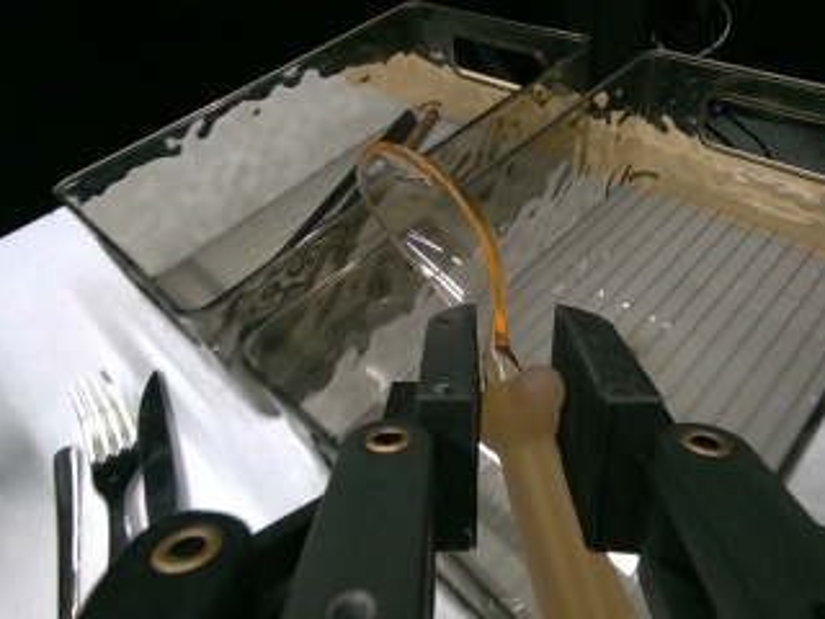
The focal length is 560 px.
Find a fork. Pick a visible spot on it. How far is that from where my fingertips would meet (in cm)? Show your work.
Where the fingertips would meet: pixel (502, 342), depth ≈ 11.2 cm
Fork: pixel (106, 424), depth ≈ 27.4 cm
Ahead = object depth − fingertip depth = 27.4 − 11.2 = 16.2 cm
Right of the fingertips ≈ -18.2 cm
Down from the fingertips ≈ 5.0 cm
Distance = √(ahead² + right² + down²) = √(16.2² + (-18.2)² + 5.0²) = 24.9 cm
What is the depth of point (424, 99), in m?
0.436
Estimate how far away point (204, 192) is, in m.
0.344
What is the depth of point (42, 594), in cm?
22.2
